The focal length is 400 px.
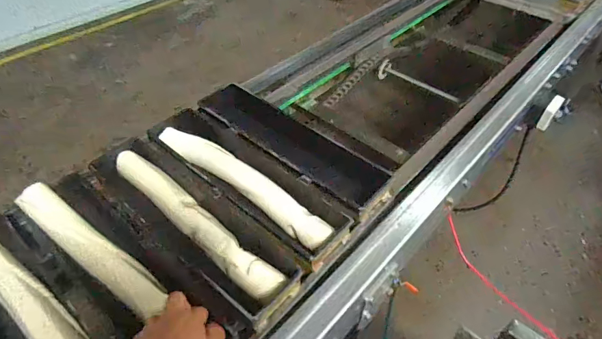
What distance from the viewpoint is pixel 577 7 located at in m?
1.07

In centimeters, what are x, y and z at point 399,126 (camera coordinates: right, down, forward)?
(54.8, -23.9, 220.1)

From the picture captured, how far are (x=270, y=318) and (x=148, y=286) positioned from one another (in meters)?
0.16

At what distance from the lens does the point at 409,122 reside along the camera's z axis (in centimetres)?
219.3

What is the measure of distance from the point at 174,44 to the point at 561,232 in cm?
232.6

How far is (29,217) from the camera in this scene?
0.56 meters

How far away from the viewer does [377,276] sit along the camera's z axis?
0.63m

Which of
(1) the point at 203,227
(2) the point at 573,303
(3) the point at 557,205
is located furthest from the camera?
(3) the point at 557,205

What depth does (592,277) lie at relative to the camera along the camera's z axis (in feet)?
4.89

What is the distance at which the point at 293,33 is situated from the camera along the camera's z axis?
110.11 inches

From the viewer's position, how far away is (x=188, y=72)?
2629 mm

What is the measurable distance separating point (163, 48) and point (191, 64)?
0.19 meters

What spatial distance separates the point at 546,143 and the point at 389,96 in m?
0.79

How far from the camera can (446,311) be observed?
1.42m

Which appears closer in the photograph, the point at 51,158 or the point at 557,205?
the point at 557,205

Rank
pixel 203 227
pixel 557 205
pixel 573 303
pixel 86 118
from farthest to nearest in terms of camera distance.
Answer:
pixel 86 118
pixel 557 205
pixel 573 303
pixel 203 227

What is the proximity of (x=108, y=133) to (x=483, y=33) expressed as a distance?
1.86 metres

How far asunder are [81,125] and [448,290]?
1.94m

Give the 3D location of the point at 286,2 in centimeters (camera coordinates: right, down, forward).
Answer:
(-9.6, -114.2, 270.2)

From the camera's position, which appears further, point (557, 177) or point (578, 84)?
point (578, 84)

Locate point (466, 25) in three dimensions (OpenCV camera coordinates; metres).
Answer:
(0.617, -0.537, 1.480)

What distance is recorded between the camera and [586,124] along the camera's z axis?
6.788 feet

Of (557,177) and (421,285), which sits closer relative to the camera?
(421,285)
